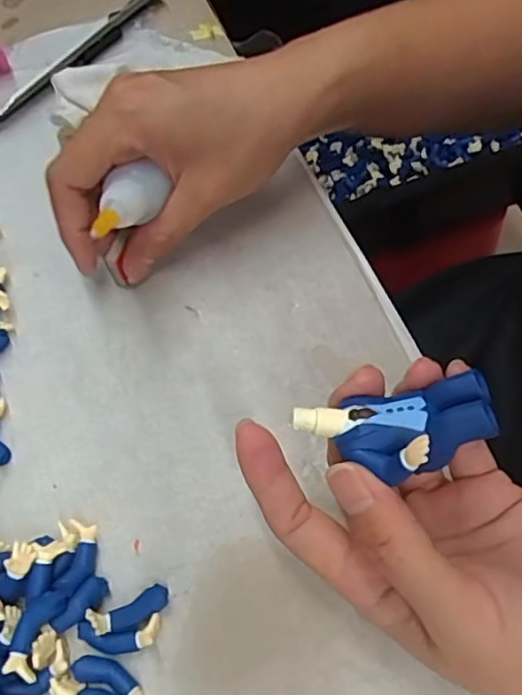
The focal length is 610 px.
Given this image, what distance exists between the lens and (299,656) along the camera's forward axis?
8.08 inches

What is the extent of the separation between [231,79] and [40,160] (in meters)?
0.128

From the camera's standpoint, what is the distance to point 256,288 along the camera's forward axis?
0.915 ft

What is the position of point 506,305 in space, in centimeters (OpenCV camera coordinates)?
(14.1, -2.3, 35.5)

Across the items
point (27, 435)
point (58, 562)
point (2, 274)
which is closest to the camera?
point (58, 562)

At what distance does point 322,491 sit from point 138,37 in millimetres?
279

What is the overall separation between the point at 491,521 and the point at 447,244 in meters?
0.450

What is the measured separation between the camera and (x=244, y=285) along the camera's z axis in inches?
11.03

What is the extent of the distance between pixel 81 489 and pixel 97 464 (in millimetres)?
11

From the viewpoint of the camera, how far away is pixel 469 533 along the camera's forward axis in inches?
7.84

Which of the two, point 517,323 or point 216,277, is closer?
point 216,277

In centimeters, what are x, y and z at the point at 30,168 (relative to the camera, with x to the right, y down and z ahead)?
(-11.9, -9.1, 32.4)

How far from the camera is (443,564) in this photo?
6.36 inches

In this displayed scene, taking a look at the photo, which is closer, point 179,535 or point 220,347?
point 179,535

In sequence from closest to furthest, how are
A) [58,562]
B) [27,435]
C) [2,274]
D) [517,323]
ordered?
[58,562]
[27,435]
[2,274]
[517,323]

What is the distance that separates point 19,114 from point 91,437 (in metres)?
0.190

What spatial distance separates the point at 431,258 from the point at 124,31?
14.23 inches

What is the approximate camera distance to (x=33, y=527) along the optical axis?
0.766 ft

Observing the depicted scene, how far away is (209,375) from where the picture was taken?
26.1 cm

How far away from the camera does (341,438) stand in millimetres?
179

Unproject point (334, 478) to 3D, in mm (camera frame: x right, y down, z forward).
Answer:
(21, 39, 174)

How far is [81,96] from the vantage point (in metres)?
0.331

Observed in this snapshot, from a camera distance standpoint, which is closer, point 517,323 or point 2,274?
point 2,274
